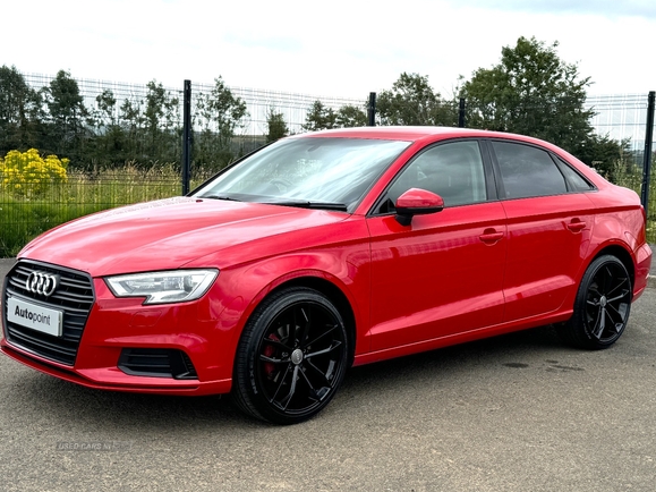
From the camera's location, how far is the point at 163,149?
1125 cm

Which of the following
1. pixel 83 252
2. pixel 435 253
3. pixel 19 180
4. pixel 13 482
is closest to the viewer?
pixel 13 482

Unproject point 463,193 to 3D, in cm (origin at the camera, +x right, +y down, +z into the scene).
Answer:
(89, -34, 551)

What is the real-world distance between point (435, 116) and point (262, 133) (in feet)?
12.4

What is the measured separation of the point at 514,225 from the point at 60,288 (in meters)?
2.95

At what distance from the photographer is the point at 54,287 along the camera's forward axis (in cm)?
428

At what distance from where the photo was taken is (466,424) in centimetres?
460

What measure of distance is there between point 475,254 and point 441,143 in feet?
2.54

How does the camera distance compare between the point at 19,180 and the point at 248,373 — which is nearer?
the point at 248,373

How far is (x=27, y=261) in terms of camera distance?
4.56 meters

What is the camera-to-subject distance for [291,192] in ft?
17.2

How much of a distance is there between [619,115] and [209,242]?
10.7 m

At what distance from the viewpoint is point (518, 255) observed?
18.6 ft

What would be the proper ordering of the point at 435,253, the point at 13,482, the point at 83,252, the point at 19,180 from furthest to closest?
the point at 19,180
the point at 435,253
the point at 83,252
the point at 13,482

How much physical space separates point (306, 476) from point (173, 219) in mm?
1692

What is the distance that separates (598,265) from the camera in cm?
632

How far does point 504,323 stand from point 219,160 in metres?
6.41

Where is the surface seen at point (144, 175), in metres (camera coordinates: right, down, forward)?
(-2.37, -0.91, 10.93)

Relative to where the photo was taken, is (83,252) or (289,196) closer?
(83,252)

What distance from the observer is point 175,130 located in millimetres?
11255

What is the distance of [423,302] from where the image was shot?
5.09 meters

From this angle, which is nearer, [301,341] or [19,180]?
[301,341]

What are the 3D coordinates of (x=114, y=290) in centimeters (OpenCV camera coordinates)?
(-103, 22, 408)
